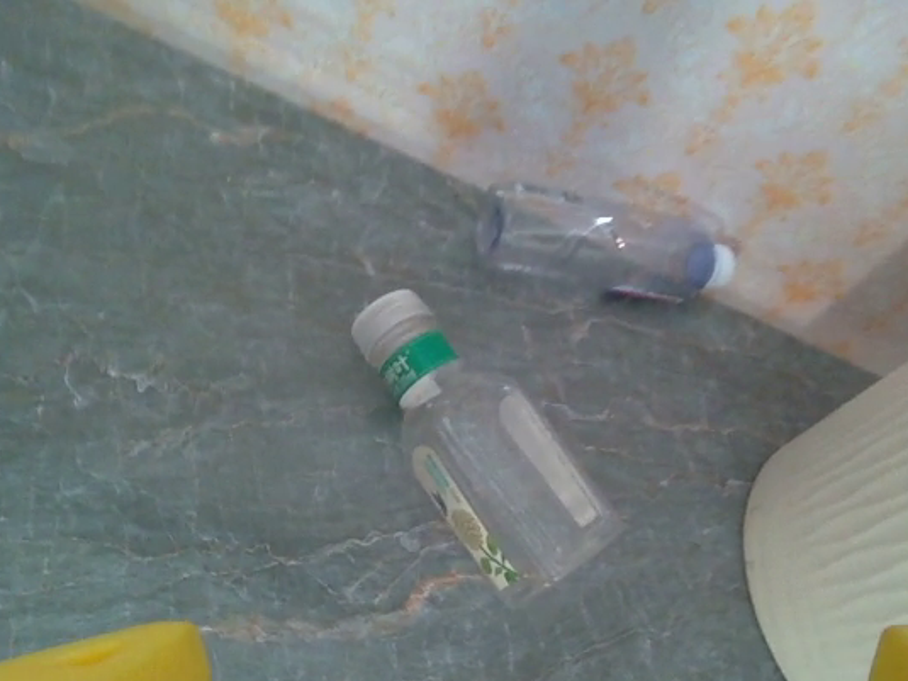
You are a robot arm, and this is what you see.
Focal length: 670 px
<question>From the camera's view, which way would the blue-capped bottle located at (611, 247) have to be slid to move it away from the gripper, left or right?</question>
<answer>right</answer>
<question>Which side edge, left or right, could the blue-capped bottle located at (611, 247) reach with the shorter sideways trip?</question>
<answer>right</answer>
